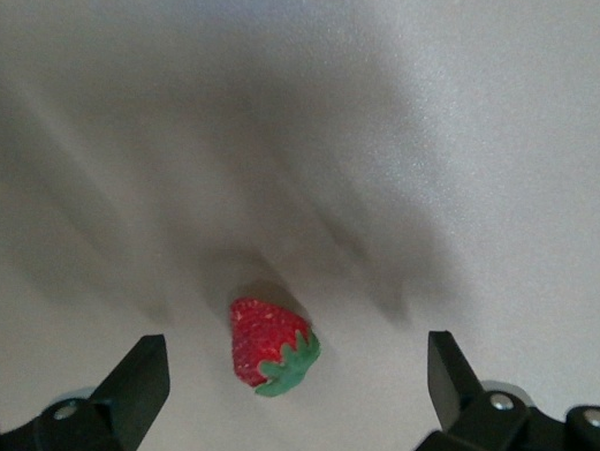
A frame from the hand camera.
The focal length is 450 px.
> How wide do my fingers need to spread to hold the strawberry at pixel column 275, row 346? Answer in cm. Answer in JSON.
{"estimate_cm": 3.1}
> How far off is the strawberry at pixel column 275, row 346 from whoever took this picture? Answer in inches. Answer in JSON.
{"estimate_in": 6.1}
